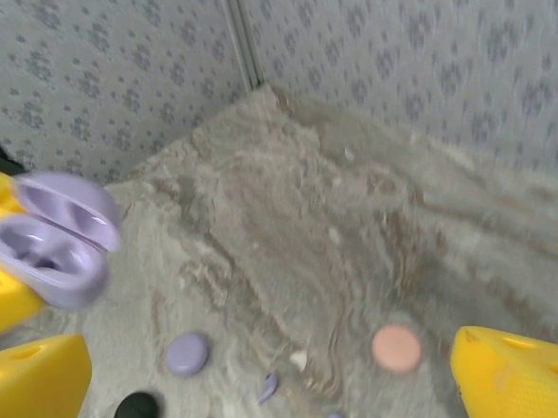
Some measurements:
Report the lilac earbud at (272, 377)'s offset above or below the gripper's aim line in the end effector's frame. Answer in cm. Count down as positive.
26.3

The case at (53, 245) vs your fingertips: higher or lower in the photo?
higher

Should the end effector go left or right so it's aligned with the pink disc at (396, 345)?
right

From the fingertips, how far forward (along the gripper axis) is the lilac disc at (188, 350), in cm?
24.8

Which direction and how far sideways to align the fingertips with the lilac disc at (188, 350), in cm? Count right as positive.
-9.1

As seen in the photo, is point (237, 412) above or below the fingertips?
below

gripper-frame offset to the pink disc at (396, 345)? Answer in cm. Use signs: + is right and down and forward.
[13.4, 21.8, 21.3]

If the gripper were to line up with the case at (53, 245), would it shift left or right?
left

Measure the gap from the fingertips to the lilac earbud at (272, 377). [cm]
33.8

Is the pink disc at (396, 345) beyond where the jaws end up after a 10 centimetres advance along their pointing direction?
yes

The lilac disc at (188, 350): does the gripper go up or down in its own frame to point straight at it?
down

